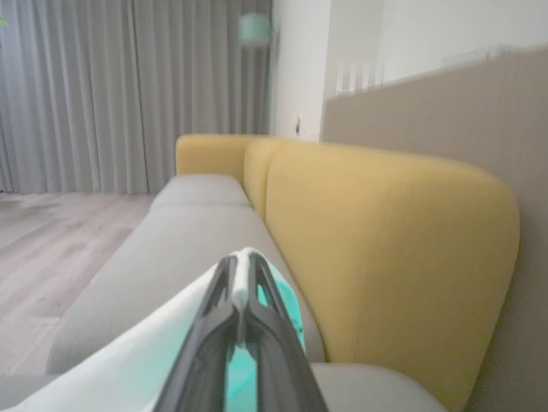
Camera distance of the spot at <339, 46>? 5.7 feet
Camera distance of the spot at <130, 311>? 2.1 feet
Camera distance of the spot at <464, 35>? 3.9 feet
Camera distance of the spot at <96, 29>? 10.3 feet
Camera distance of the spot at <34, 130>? 10.5 feet
